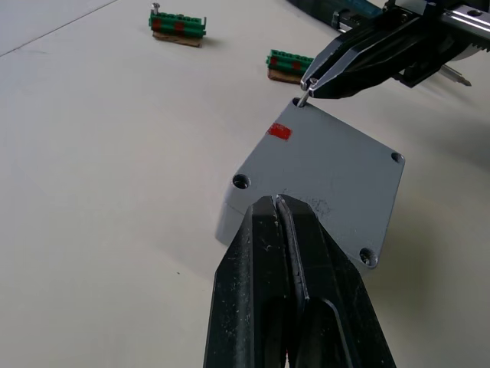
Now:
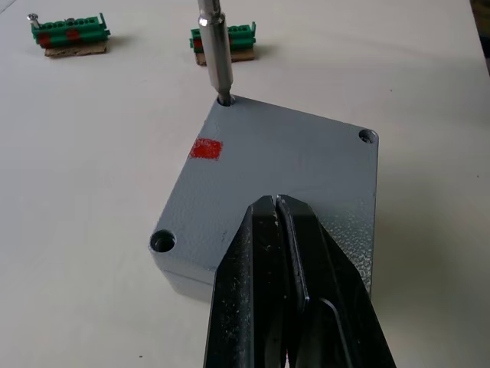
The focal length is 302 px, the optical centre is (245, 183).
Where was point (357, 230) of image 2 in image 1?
[380, 214]
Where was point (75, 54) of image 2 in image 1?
[174, 42]
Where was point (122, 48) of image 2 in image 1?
[212, 48]
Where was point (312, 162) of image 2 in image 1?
[356, 162]
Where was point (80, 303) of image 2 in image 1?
[141, 224]
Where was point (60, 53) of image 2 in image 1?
[164, 37]
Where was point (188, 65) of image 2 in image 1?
[261, 76]
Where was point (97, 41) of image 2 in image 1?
[194, 36]
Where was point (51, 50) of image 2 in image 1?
[158, 33]
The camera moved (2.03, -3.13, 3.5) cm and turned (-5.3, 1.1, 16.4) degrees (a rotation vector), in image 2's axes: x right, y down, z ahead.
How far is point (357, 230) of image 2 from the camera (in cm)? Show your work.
In image 1: (380, 214)
Lens distortion: small
Without the rotation = (380, 214) rotated by (5.3, -1.1, -16.4) degrees = (373, 148)
Disparity in y = 148 - 230 = -82 px
Pixels from centre = 148 - 183 = -35 px
Depth = (focal length × move down - pixels from centre × move ahead) / disparity = (302 × (-3.13) - (-35) × 3.5) / (-82) = (-945.26 - (-122.5)) / (-82) = -822.76 / (-82) = 10.0 cm
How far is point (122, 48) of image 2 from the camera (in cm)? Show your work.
In image 1: (212, 48)
Lens distortion: small
Without the rotation = (212, 48) rotated by (5.3, -1.1, -16.4) degrees = (162, 29)
Disparity in x = 162 - 122 = 40 px
Pixels from centre = 162 - 245 = -83 px
Depth = (focal length × move right - pixels from centre × move ahead) / disparity = (302 × 2.03 - (-83) × 3.5) / 40 = (613.06 - (-290.5)) / 40 = 903.56 / 40 = 22.6 cm
